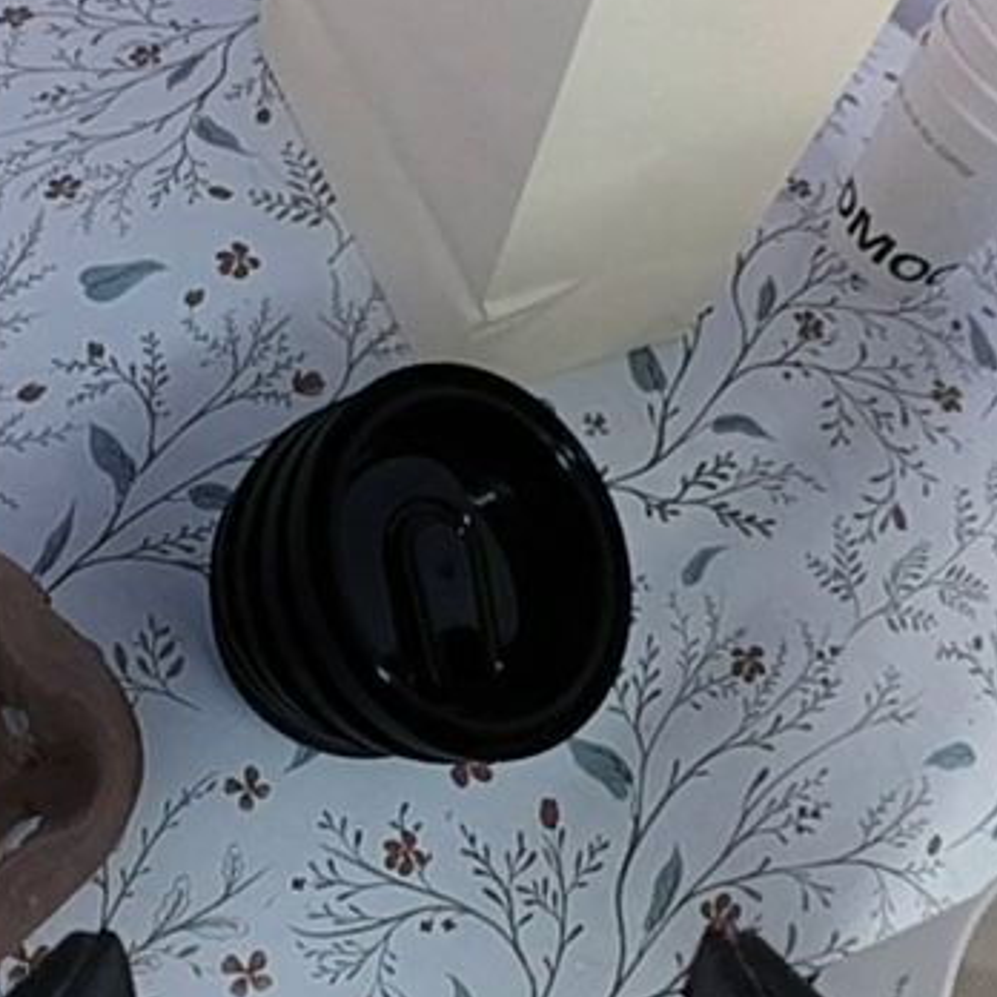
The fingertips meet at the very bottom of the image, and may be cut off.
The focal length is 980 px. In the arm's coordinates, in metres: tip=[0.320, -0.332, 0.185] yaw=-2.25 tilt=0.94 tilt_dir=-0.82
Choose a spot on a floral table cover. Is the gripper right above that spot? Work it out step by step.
Floral table cover: pixel (1, 273)
Where the gripper would land: (292, 967)
Gap right in the image: about -0.123 m
Gap up in the image: about 0.231 m
Image right, in the arm's axes = (cos(yaw), sin(yaw)) = (cos(-2.25), sin(-2.25)) = (-0.628, -0.778)
Image up, in the arm's axes = (-sin(yaw), cos(yaw)) = (0.778, -0.628)
Move = gap right * image right + gap up * image up = -0.123 * (-0.628, -0.778) + 0.231 * (0.778, -0.628) = (0.257, -0.049) m
Target = tip + move = (0.320, -0.332) + (0.257, -0.049) = (0.577, -0.381) m
Distance to move = sqrt(0.257^2 + (-0.049)^2) = 0.262 m
Lined up (within 0.02 m)? 0.262 >= 0.02, so no
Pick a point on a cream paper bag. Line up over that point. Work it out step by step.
Cream paper bag: pixel (562, 38)
Where the gripper would land: (292, 967)
Gap right in the image: about 0.039 m
Gap up in the image: about 0.188 m
Image right, in the arm's axes = (cos(yaw), sin(yaw)) = (cos(-2.25), sin(-2.25)) = (-0.628, -0.778)
Image up, in the arm's axes = (-sin(yaw), cos(yaw)) = (0.778, -0.628)
Move = gap right * image right + gap up * image up = 0.039 * (-0.628, -0.778) + 0.188 * (0.778, -0.628) = (0.122, -0.148) m
Target = tip + move = (0.320, -0.332) + (0.122, -0.148) = (0.442, -0.480) m
Distance to move = sqrt(0.122^2 + (-0.148)^2) = 0.192 m
Lined up to begin with (within 0.02 m)? 0.192 >= 0.02, so no
